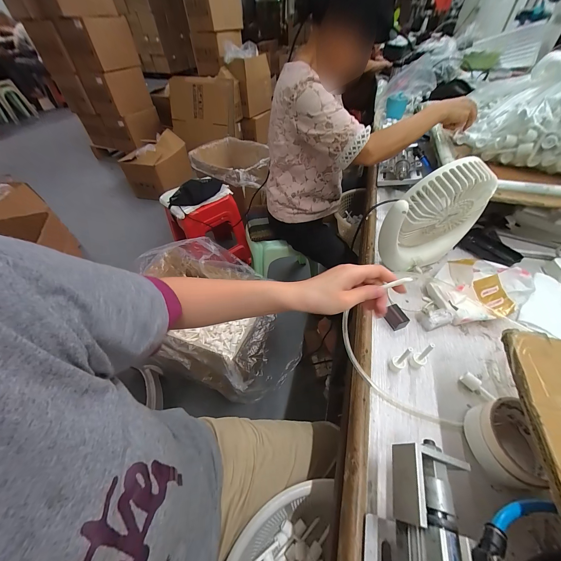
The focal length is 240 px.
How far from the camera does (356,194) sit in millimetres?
1039

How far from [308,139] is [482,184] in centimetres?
44.4

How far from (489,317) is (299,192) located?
60.6 cm

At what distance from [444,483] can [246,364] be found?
50.0 cm

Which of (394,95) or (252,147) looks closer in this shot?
(394,95)

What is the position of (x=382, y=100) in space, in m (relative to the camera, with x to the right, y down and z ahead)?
(0.501, -0.883, 1.187)

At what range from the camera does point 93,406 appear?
17.7 centimetres

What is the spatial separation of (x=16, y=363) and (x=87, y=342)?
0.042 m

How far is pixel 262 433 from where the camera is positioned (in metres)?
0.476

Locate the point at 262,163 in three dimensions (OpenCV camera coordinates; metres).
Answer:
(-0.105, -0.686, 1.424)

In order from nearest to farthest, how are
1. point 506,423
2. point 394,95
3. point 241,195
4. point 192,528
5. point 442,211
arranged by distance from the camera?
1. point 192,528
2. point 506,423
3. point 442,211
4. point 394,95
5. point 241,195

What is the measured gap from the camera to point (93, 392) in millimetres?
179

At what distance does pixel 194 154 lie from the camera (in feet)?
5.301

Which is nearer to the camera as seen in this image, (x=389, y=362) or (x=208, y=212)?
(x=389, y=362)

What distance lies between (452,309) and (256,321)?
0.474 metres

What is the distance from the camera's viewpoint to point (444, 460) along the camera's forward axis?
23.7 cm

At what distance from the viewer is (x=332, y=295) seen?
0.290m

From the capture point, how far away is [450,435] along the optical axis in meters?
0.322

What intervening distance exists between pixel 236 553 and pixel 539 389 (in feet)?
1.497

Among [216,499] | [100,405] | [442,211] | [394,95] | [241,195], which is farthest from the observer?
[241,195]

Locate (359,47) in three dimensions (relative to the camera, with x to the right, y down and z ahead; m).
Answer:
(0.253, -0.751, 0.780)

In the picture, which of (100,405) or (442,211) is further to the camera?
(442,211)

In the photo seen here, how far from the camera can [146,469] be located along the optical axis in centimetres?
18.7
